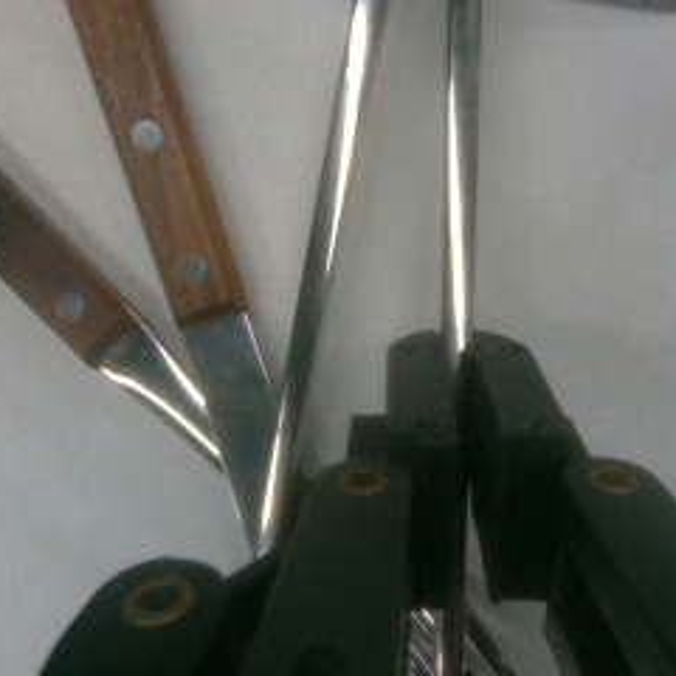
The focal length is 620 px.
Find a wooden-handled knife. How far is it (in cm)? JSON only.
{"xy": [232, 398], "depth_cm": 11.5}
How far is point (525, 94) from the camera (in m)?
0.120
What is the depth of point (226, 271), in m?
0.115
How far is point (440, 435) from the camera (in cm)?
7.5
